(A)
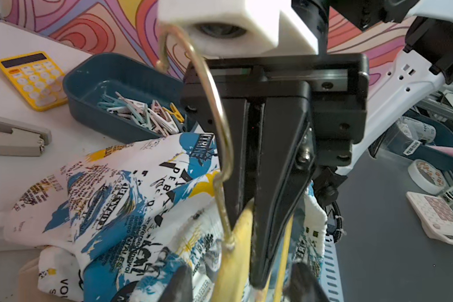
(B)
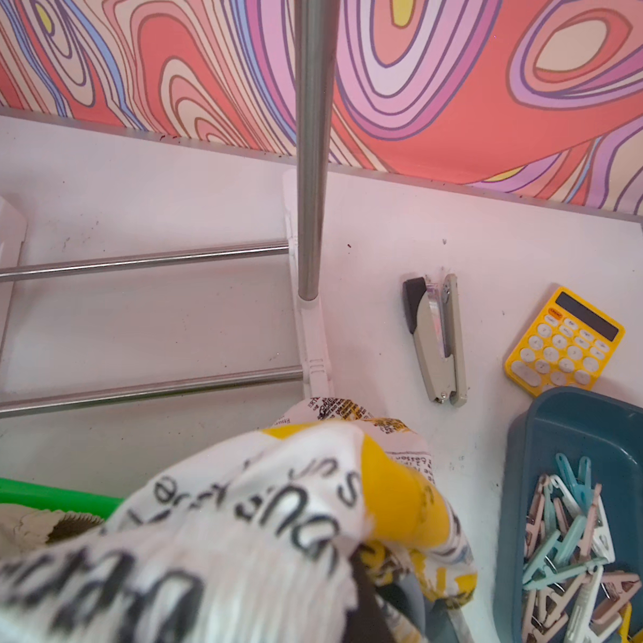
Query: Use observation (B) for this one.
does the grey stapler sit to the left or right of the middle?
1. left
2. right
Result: 2.
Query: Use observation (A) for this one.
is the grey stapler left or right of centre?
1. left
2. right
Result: 1.
